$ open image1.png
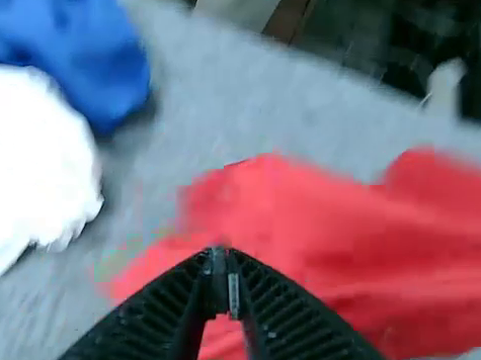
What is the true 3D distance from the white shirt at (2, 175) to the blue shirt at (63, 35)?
4.8 inches.
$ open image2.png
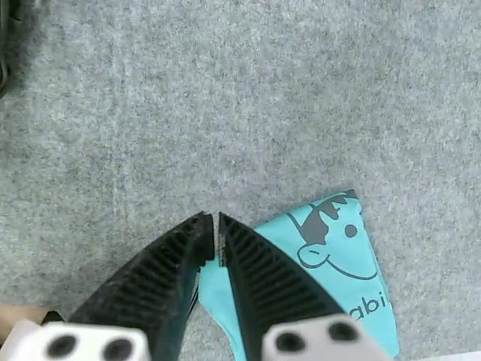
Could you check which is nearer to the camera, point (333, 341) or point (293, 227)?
Point (333, 341).
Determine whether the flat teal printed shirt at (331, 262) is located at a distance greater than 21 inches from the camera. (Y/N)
N.
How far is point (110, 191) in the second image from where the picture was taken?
9.6 inches.
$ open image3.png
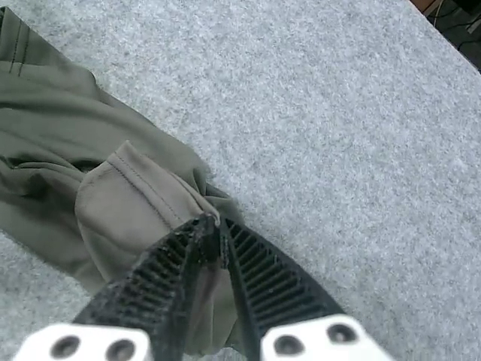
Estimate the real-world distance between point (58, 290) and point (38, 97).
5.7 inches.
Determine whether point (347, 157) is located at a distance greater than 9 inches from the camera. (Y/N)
Y.
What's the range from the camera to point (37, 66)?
10.6 inches.
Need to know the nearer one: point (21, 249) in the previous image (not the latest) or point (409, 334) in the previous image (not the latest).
Point (21, 249) in the previous image (not the latest).
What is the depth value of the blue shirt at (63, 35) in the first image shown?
14.8 inches.
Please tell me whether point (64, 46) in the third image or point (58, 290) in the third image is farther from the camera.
Point (64, 46) in the third image.
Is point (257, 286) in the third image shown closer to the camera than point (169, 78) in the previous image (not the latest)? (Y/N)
Y.
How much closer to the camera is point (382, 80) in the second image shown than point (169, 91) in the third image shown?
1.6 inches.
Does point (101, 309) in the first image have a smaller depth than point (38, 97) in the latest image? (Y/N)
N.
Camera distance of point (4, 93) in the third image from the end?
14.3 inches.
